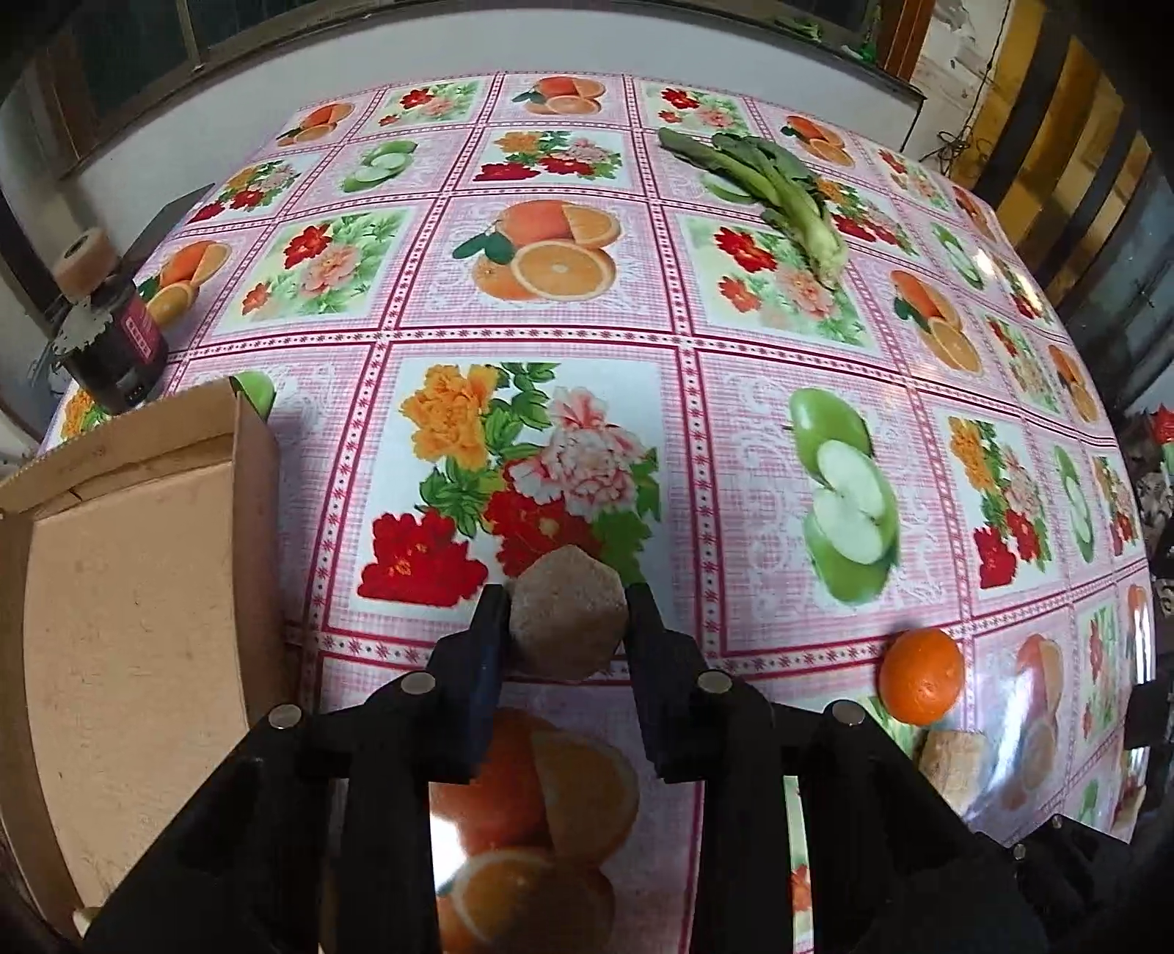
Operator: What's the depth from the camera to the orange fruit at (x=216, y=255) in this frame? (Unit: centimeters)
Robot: 20.8 cm
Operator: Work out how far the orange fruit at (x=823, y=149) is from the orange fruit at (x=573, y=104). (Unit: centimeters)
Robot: 23.8 cm
